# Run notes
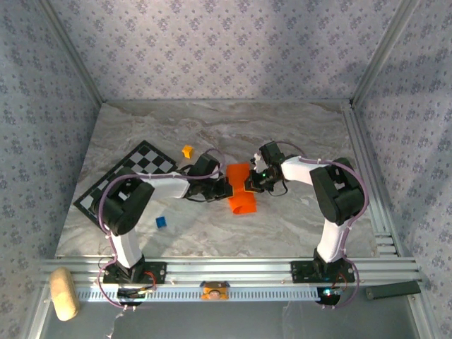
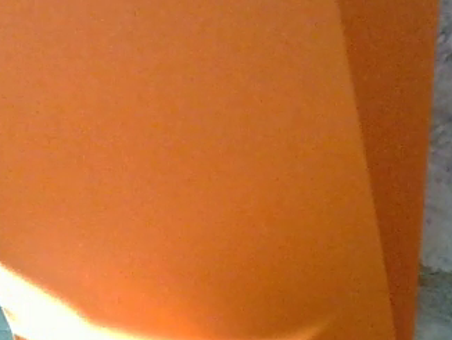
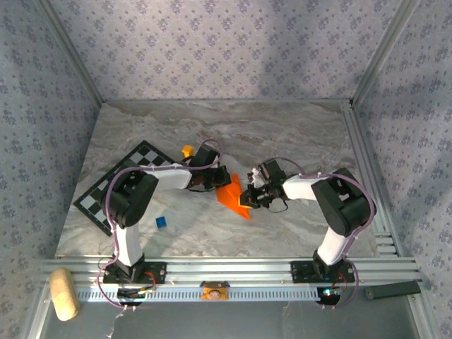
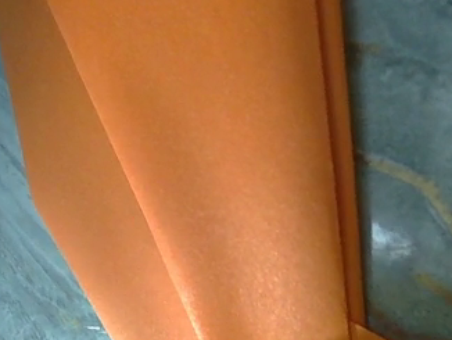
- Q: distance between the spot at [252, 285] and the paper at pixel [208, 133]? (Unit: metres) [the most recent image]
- The real-world distance between the spot at [252, 285] and the paper at pixel [208, 133] is approximately 0.023 m.
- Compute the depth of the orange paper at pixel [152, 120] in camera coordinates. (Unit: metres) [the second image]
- The scene depth at the orange paper at pixel [152, 120] is 0.085 m.
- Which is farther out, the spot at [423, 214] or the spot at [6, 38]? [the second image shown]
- Between the spot at [423, 214] and the spot at [6, 38], the one lying at greater depth is the spot at [6, 38].
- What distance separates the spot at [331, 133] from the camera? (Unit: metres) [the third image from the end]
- Along the camera's viewing axis, the spot at [331, 133] is 0.068 m out.
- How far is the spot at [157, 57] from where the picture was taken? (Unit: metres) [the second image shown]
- Measured from the camera, the spot at [157, 57] is 0.081 m away.
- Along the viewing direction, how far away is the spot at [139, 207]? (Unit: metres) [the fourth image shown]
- The distance from the camera to the spot at [139, 207] is 0.098 m.
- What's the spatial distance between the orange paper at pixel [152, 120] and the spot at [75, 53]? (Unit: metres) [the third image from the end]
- The spot at [75, 53] lies at a distance from the orange paper at pixel [152, 120] of about 0.018 m.
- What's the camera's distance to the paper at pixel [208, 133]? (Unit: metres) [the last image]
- The camera sees the paper at pixel [208, 133] at a depth of 0.077 m.
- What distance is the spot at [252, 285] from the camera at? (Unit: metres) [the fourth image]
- The scene depth at the spot at [252, 285] is 0.079 m.
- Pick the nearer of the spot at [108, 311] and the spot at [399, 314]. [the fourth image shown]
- Comparing the spot at [108, 311] with the spot at [399, 314], the nearer to the camera is the spot at [399, 314].
